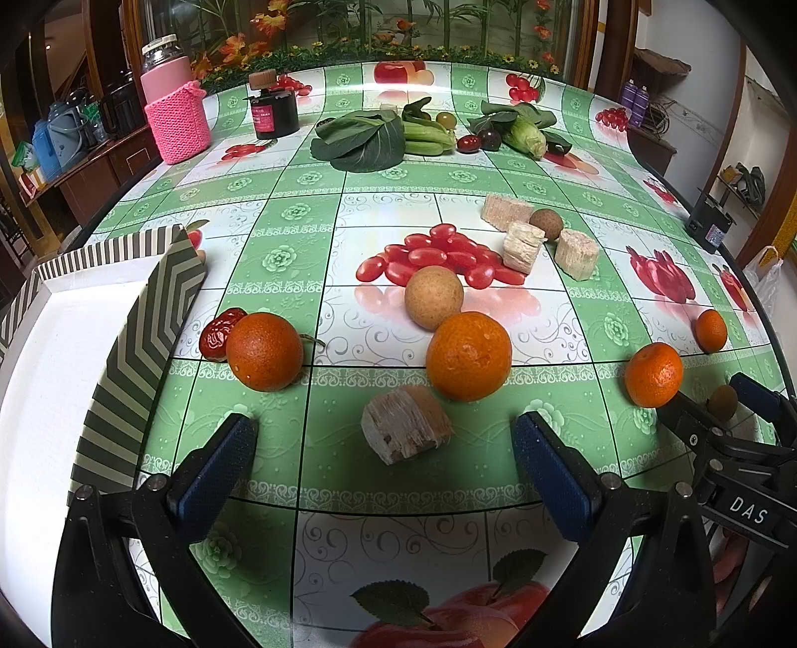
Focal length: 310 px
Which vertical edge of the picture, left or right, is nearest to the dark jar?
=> Left
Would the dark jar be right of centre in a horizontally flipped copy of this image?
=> Yes
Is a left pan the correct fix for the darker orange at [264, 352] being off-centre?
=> Yes
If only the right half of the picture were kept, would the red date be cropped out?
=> Yes
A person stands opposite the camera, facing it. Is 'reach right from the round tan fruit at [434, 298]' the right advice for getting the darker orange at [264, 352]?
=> Yes
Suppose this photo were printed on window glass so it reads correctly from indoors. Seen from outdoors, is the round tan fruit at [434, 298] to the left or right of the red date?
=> Left
